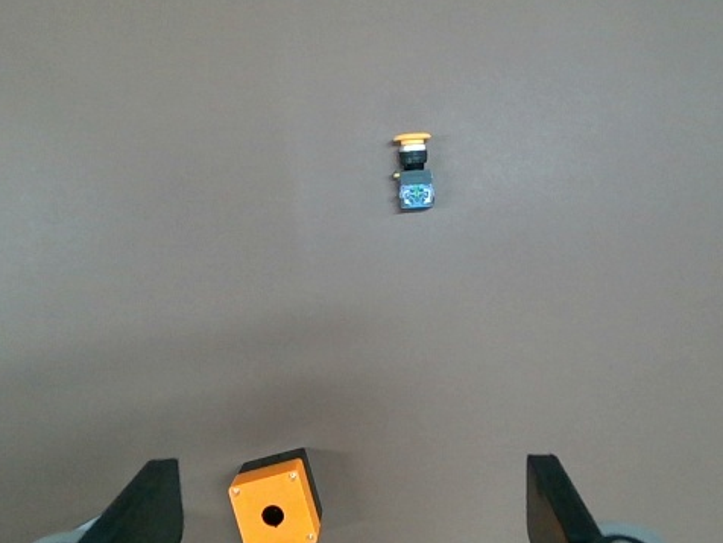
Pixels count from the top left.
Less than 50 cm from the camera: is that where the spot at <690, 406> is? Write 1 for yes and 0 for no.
0
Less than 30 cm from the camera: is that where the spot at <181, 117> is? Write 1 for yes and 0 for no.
0
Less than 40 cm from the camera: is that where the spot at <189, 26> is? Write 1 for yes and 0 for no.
0
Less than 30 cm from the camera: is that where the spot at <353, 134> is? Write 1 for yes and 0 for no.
0
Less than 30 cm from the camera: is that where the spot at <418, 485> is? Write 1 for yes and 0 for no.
0
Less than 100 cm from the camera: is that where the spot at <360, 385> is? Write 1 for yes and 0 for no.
1
